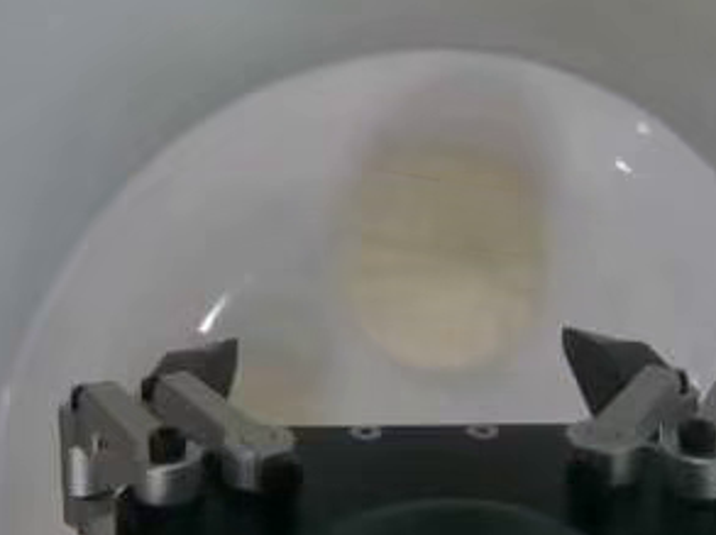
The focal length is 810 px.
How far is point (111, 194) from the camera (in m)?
0.296
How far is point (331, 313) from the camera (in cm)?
30.4
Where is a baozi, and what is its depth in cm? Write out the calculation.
Position in the image: (436, 252)
Opposite edges: (441, 147), (441, 367)
Span in the image = 367 - 147 = 220 px
Physical span ≈ 8.5 cm
Distance = focal length × physical span / span in the image = 810 × 8.5 / 220 = 31.3 cm
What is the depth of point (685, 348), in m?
0.324
